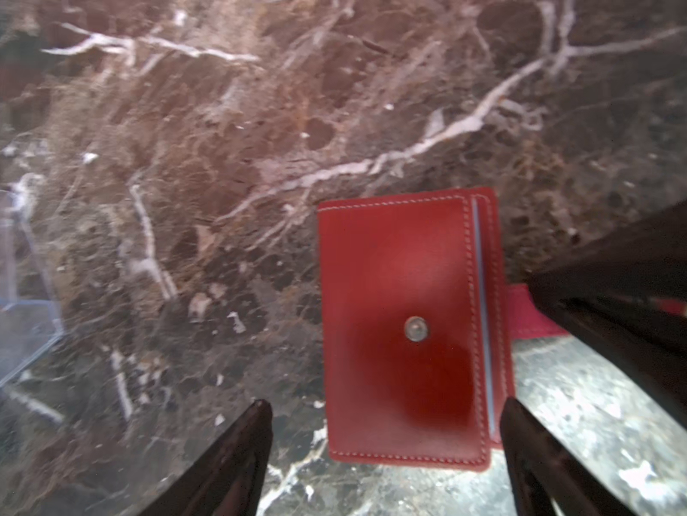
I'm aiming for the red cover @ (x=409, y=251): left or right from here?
right

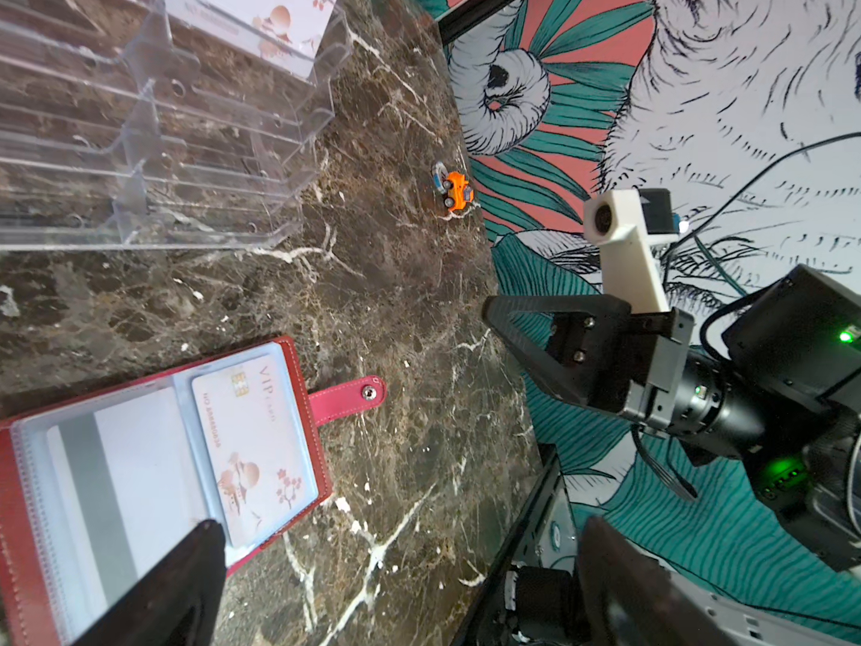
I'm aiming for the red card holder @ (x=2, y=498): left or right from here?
left

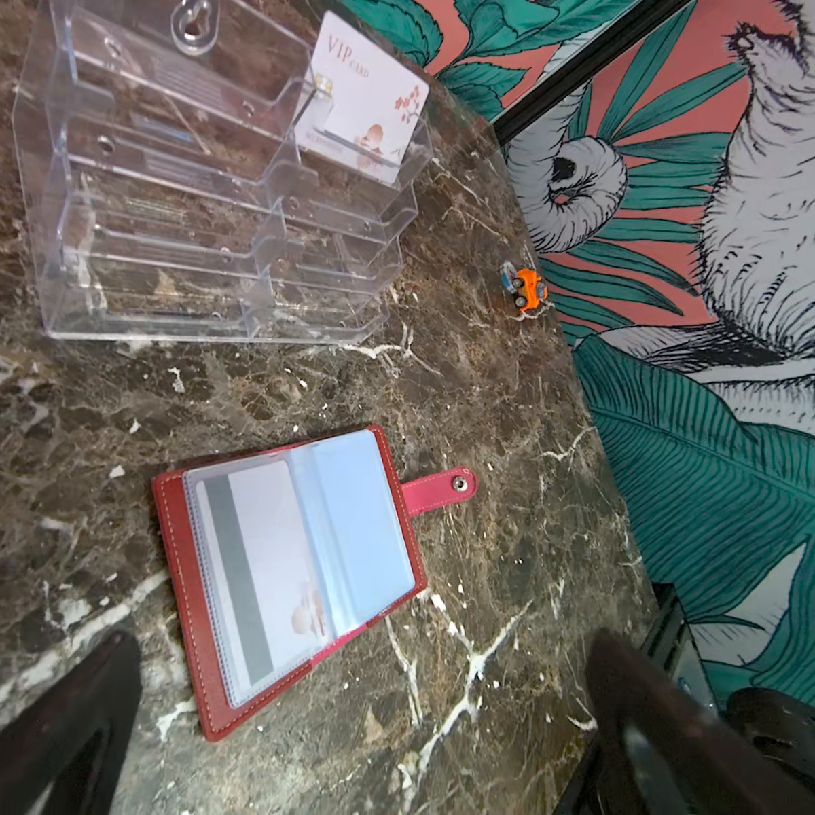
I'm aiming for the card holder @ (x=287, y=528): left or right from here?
left

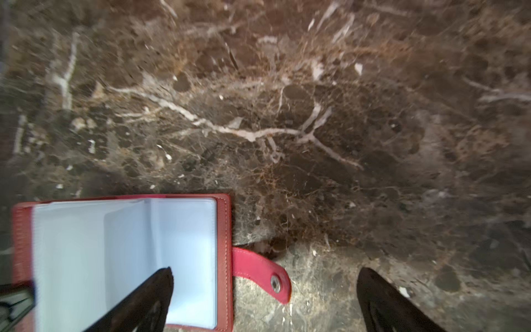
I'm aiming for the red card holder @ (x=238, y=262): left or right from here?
left

